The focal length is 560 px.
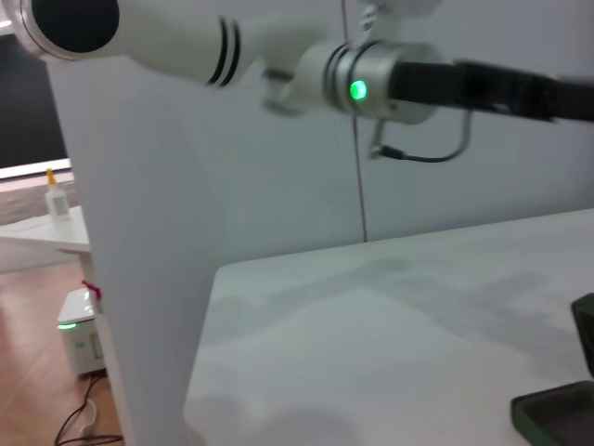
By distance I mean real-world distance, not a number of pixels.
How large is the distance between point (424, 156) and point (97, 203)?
18.35 inches

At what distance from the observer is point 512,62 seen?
0.793 metres

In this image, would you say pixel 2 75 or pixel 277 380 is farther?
pixel 2 75

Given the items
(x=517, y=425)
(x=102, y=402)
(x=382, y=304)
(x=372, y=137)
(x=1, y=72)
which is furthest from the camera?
(x=1, y=72)

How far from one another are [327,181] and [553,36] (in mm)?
371

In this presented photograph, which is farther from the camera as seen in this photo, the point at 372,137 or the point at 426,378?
the point at 372,137

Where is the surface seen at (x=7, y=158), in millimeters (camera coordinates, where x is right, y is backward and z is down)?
(-2334, -4486, -523)

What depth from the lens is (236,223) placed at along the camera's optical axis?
2.662ft

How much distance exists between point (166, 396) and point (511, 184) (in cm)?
61.7

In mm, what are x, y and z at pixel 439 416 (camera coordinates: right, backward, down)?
(99, -412, 140)

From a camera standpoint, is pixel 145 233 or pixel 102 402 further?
pixel 102 402

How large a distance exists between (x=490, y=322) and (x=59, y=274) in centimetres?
373.6

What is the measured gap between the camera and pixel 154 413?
88.0cm

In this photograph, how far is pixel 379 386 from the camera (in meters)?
0.458

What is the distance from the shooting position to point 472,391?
43.9cm

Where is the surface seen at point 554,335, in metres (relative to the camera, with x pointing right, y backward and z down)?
(0.224, -0.507, 0.099)

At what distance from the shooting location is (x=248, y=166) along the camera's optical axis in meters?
0.791

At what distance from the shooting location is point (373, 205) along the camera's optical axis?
828mm

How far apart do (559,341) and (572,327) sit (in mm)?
31

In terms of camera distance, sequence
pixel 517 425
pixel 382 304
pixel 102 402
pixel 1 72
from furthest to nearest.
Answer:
pixel 1 72 → pixel 102 402 → pixel 382 304 → pixel 517 425

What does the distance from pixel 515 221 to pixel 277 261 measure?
0.364m

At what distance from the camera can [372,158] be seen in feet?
2.650

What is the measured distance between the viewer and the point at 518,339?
0.507 metres
